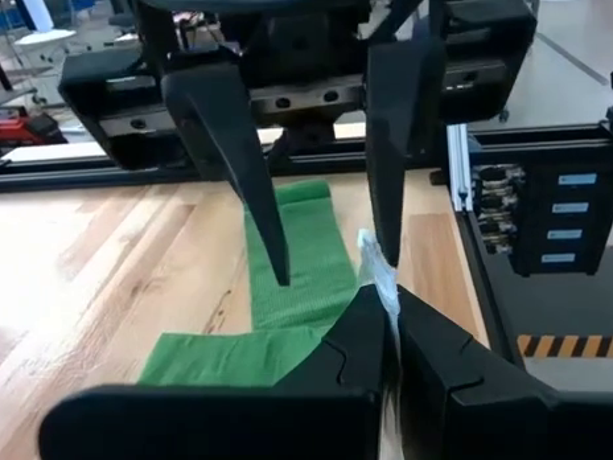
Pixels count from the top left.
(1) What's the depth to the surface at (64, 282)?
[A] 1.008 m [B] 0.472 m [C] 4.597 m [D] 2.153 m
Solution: [B]
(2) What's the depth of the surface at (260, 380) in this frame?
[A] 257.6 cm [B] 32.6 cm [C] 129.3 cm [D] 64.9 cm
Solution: [B]
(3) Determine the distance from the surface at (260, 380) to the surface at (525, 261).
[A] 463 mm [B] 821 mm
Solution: [A]
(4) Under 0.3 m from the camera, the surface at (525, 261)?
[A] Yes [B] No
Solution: [B]
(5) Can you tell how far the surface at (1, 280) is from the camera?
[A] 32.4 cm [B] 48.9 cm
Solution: [B]
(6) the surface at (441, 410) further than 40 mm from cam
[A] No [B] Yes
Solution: [B]
